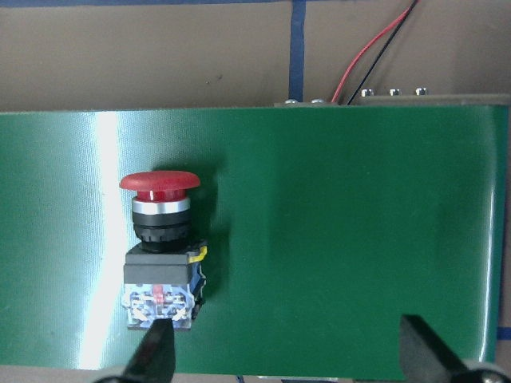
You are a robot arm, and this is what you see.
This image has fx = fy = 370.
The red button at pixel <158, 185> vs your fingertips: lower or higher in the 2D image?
higher
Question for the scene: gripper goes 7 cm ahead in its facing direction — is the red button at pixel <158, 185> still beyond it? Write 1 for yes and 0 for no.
0
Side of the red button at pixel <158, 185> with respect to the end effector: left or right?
left
